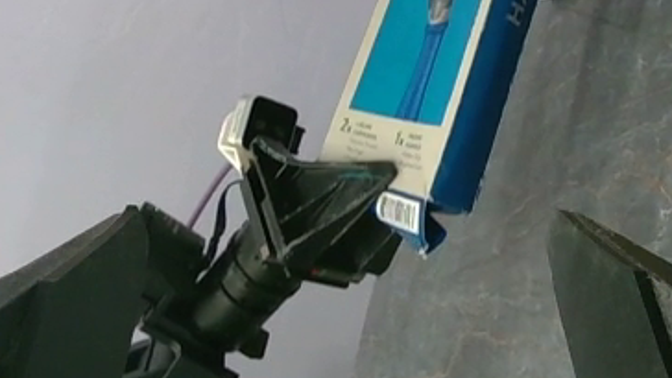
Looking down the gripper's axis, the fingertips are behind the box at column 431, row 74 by twenty-one centimetres.
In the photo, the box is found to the right of the gripper.
